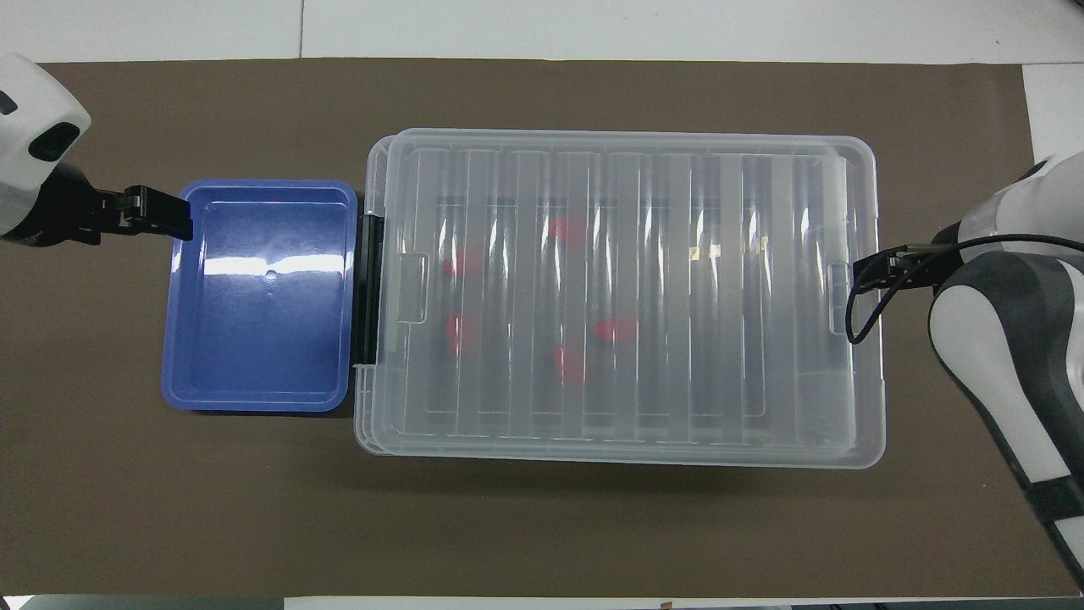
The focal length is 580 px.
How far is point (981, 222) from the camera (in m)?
0.485
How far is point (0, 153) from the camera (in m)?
0.368
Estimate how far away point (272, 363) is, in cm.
84.1
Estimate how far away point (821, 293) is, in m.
0.679
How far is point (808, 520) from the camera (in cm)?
81.8
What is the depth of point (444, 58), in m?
0.897
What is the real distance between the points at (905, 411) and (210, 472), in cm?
100.1
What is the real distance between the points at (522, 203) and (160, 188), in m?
0.587
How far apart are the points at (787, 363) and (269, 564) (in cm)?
73.7
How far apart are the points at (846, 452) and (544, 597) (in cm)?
44.7
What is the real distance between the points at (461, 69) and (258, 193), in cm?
35.7
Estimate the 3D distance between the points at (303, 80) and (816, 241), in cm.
77.0
